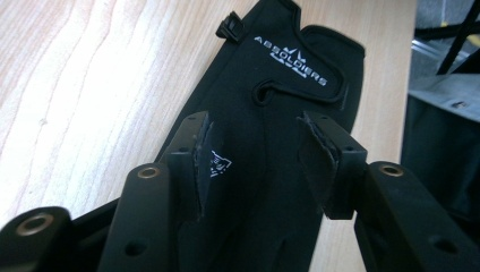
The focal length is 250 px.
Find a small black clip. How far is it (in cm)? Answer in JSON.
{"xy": [230, 31], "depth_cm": 14.7}
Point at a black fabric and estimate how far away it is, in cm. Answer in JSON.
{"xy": [284, 73], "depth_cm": 15.4}
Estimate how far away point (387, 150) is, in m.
0.180
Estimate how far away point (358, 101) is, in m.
0.177
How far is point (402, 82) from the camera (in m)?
0.200
